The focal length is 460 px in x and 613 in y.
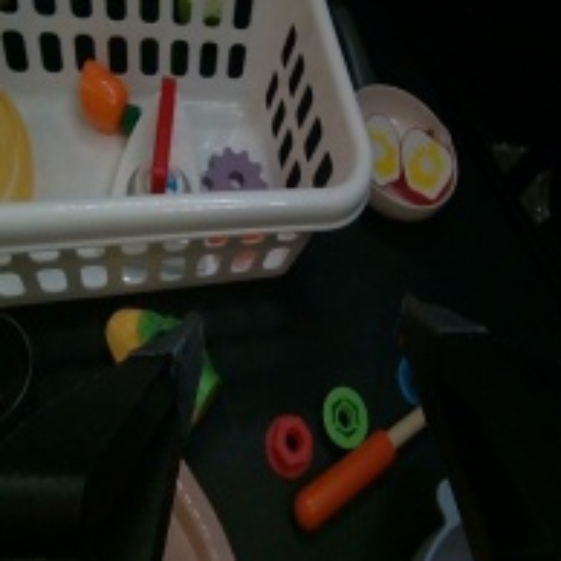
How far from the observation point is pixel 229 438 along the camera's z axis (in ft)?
1.06

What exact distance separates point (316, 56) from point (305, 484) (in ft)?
0.79

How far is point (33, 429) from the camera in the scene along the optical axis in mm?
83

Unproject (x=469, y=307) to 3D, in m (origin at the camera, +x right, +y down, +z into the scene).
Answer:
(0.182, 0.020, 0.435)

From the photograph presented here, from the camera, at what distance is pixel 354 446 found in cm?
33.6

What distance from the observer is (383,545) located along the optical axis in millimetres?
322

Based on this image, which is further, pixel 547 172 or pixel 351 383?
pixel 547 172

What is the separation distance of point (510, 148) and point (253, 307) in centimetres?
33.5

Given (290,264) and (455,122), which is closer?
(290,264)

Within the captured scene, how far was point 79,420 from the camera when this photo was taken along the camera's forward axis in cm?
8.6

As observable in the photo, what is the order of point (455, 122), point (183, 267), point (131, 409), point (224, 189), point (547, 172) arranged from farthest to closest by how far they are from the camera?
point (455, 122)
point (547, 172)
point (224, 189)
point (183, 267)
point (131, 409)

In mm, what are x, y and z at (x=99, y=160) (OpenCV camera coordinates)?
(-155, -77, 386)

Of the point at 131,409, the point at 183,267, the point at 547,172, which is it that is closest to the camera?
the point at 131,409

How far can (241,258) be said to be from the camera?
353mm

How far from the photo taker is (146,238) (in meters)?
0.25

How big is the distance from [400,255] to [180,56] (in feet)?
0.85

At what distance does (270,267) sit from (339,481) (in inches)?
5.21

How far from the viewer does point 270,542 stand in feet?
0.99

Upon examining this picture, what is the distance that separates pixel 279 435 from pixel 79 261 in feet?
0.53

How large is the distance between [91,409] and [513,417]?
8.3 centimetres

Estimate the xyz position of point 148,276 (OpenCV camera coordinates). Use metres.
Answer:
(-0.094, -0.002, 0.325)

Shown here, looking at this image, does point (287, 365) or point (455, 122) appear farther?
point (455, 122)

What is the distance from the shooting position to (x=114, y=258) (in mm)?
297
